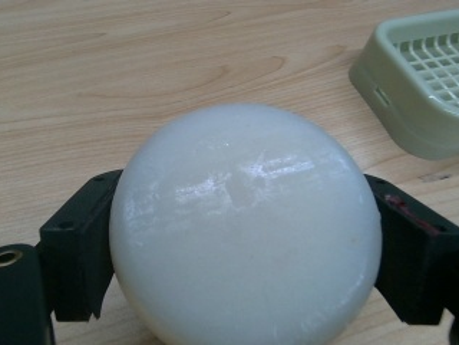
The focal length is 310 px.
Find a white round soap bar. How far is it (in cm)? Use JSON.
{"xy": [247, 226], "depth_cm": 6.9}
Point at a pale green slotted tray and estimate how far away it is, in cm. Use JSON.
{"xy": [431, 112], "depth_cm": 15.9}
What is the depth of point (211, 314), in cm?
6.3
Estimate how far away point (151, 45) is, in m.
0.219
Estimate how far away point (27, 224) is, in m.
0.149
